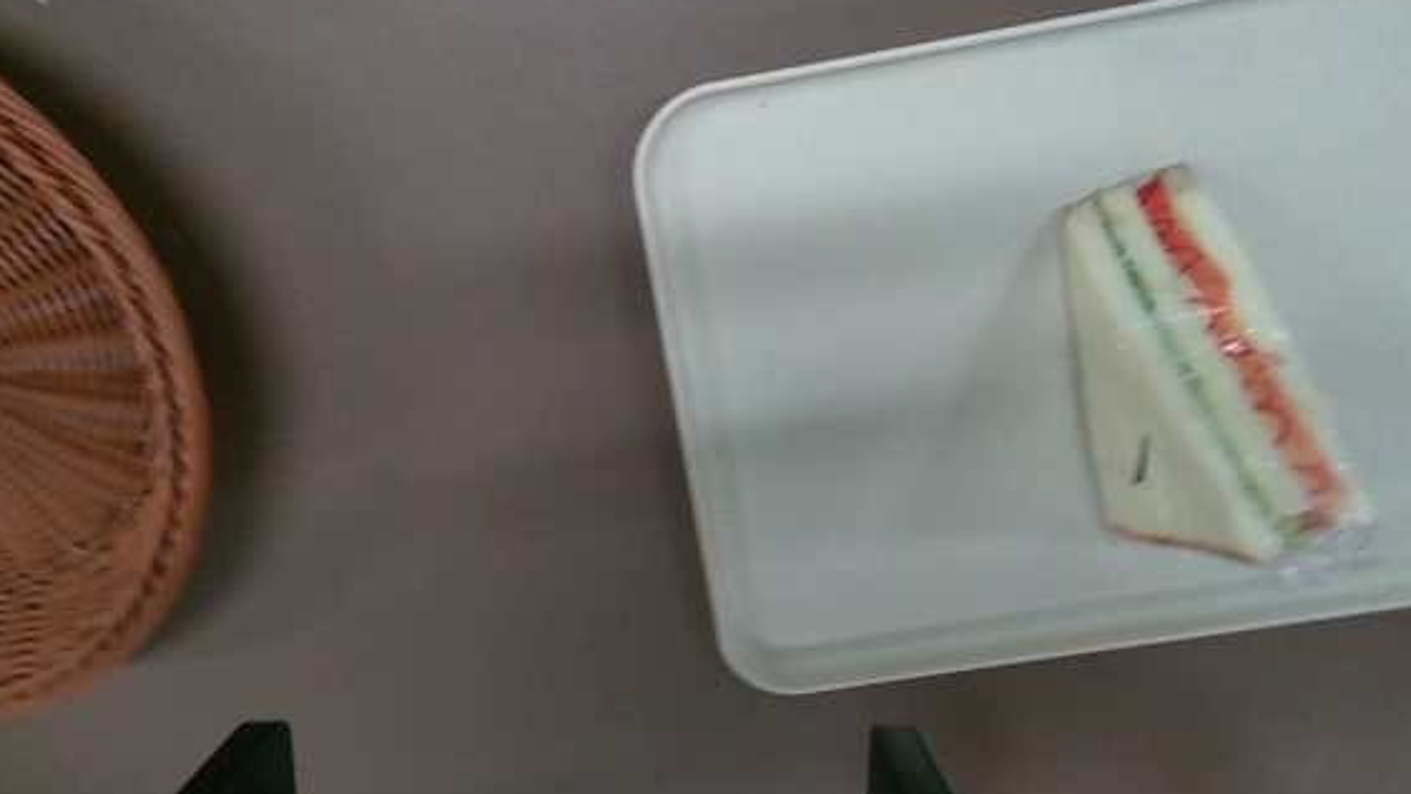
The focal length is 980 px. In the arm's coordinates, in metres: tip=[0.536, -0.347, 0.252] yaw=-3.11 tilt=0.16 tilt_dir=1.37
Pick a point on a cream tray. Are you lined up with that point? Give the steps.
Cream tray: pixel (857, 310)
Where the gripper would land: (649, 360)
Offset right in the picture ~ 0.084 m
Offset up in the picture ~ 0.021 m
Picture right, in the arm's axes = (cos(yaw), sin(yaw)) = (cos(-3.11), sin(-3.11)) = (-1.000, -0.032)
Picture up, in the arm's axes = (-sin(yaw), cos(yaw)) = (0.032, -1.000)
Move = offset right * picture right + offset up * picture up = 0.084 * (-1.000, -0.032) + 0.021 * (0.032, -1.000) = (-0.083, -0.024) m
Target = tip + move = (0.536, -0.347) + (-0.083, -0.024) = (0.453, -0.371) m
Distance to move = sqrt((-0.083)**2 + (-0.024)**2) = 0.086 m
Lined up (within 0.02 m)? 0.086 >= 0.02, so no
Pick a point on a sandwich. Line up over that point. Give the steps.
Sandwich: pixel (1206, 373)
Where the gripper would land: (649, 360)
Offset right in the picture ~ 0.190 m
Offset up in the picture ~ 0.012 m
Picture right, in the arm's axes = (cos(yaw), sin(yaw)) = (cos(-3.11), sin(-3.11)) = (-1.000, -0.032)
Picture up, in the arm's axes = (-sin(yaw), cos(yaw)) = (0.032, -1.000)
Move = offset right * picture right + offset up * picture up = 0.190 * (-1.000, -0.032) + 0.012 * (0.032, -1.000) = (-0.190, -0.018) m
Target = tip + move = (0.536, -0.347) + (-0.190, -0.018) = (0.346, -0.365) m
Distance to move = sqrt((-0.190)**2 + (-0.018)**2) = 0.191 m
Lined up already (within 0.02 m)? 0.191 >= 0.02, so no
